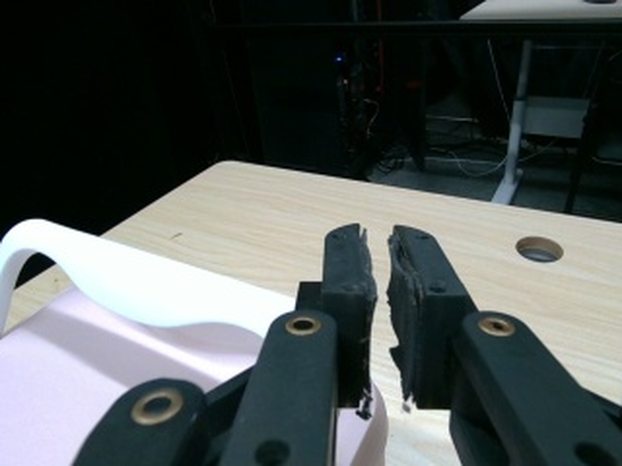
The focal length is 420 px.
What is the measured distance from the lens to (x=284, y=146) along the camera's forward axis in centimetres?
179.8

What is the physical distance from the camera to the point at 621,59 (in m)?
0.911

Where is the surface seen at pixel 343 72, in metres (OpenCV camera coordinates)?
(0.138, -0.676, 1.771)

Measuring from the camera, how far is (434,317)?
0.247ft

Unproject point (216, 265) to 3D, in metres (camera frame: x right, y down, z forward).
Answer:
(-0.112, 0.039, 0.518)

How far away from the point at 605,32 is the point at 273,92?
113.3 centimetres

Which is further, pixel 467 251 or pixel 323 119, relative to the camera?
pixel 323 119

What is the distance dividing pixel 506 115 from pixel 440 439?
1931 mm

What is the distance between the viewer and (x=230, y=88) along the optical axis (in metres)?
1.527

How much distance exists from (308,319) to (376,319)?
1.144ft

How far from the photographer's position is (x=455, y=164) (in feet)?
6.506

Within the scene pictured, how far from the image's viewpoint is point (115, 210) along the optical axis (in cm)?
125.7

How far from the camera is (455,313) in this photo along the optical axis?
0.246ft

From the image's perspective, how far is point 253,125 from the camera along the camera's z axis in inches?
67.97

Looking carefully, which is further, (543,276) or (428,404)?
(543,276)

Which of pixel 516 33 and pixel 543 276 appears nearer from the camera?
pixel 543 276

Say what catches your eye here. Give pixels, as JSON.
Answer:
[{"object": "handle", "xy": [103, 278]}]

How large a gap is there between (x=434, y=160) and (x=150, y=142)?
1309mm
